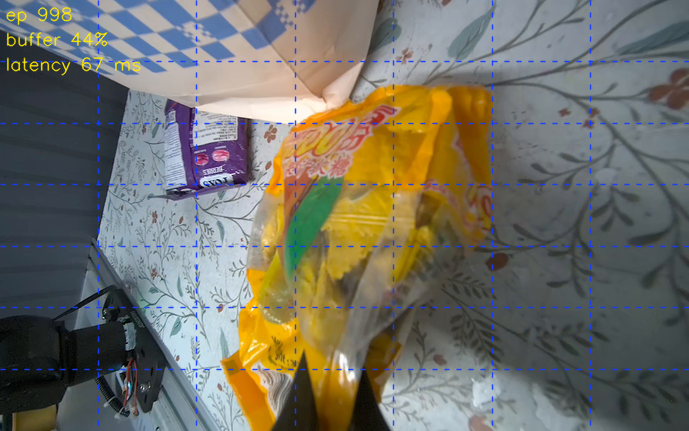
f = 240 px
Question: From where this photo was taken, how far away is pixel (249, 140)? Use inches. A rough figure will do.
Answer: 10

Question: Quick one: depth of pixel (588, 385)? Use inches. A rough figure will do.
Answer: 4

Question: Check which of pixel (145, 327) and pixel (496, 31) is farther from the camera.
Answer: pixel (145, 327)

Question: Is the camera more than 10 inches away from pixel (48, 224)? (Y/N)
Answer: Y

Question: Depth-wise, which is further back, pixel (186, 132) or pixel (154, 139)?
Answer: pixel (154, 139)

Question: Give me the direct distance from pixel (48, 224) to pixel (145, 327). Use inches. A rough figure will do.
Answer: 14

